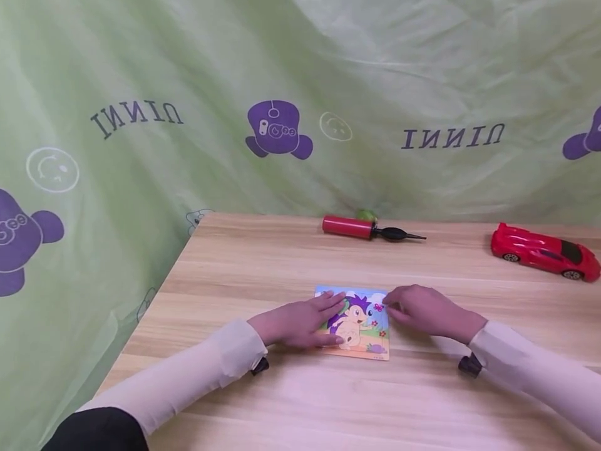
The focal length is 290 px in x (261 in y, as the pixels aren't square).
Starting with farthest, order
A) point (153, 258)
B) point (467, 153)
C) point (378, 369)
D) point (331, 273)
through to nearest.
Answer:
1. point (153, 258)
2. point (331, 273)
3. point (467, 153)
4. point (378, 369)

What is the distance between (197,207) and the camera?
799 mm

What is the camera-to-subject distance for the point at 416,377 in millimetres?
460

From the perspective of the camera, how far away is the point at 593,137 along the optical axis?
49.6 centimetres

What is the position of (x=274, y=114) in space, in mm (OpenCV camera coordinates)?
(-47, -230, 550)

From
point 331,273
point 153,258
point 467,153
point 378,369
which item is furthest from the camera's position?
point 153,258

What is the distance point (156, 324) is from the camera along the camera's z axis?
0.603 meters

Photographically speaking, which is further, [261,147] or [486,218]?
[486,218]

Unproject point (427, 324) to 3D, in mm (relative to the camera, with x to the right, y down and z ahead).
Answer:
(190, 164, 424)

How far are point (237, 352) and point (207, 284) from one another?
27.3cm

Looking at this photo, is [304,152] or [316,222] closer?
[304,152]

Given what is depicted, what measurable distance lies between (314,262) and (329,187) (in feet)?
0.659

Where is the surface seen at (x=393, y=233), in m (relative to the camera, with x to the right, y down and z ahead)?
(0.222, 0.019, 0.676)

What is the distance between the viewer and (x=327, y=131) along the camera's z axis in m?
0.572

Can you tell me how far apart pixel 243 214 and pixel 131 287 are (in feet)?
1.041

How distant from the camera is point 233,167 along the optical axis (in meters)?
0.691

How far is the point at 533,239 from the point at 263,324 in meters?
0.589

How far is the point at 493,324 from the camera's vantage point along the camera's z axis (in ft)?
1.273

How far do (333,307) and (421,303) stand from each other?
172 mm

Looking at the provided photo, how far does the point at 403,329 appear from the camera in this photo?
0.558 m

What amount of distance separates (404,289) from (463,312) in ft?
0.309

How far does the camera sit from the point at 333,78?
0.462 metres

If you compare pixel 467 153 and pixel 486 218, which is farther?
pixel 486 218
